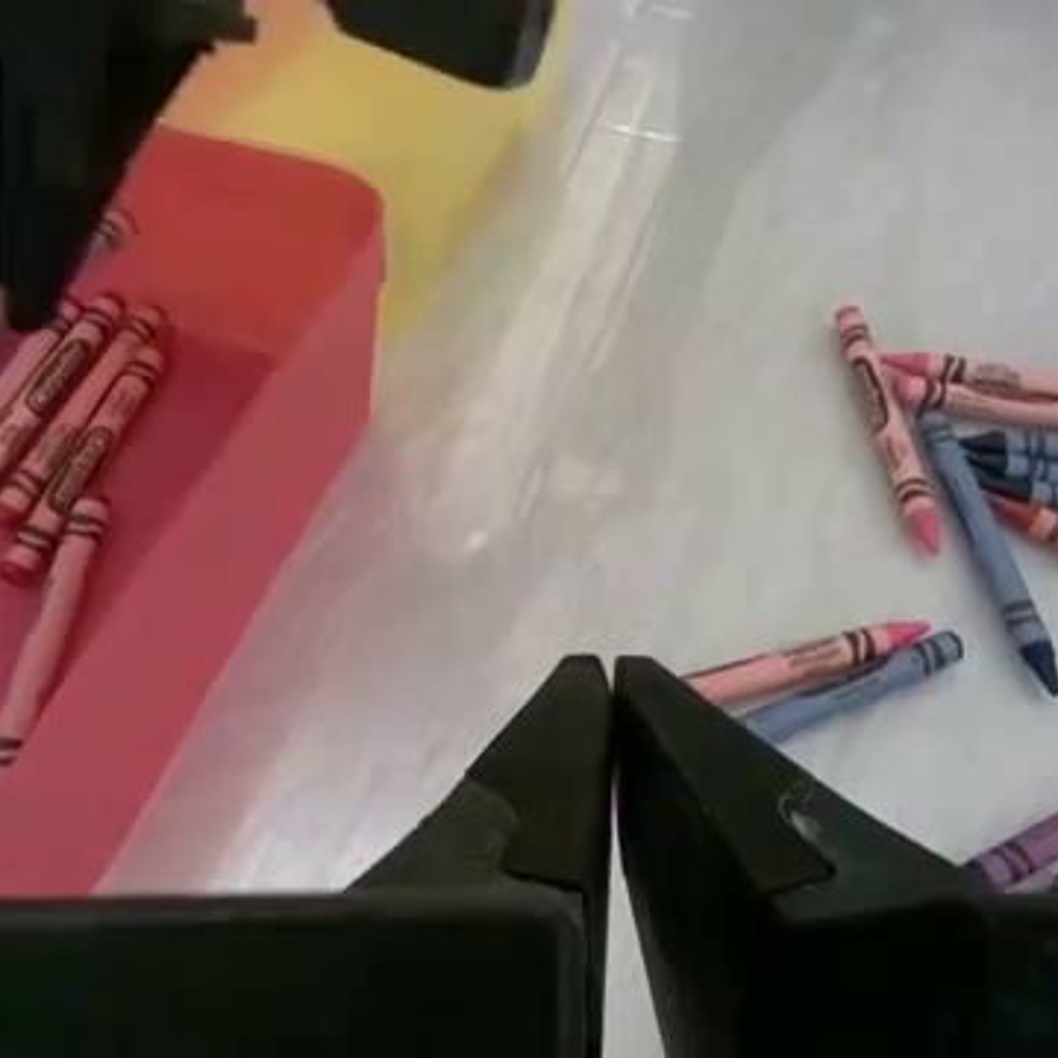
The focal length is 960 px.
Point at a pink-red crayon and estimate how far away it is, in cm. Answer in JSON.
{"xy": [894, 430], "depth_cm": 28.1}
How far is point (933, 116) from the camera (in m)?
0.399
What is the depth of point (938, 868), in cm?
6.1
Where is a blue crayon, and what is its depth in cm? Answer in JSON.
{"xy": [991, 553], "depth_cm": 26.0}
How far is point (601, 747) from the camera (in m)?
0.081
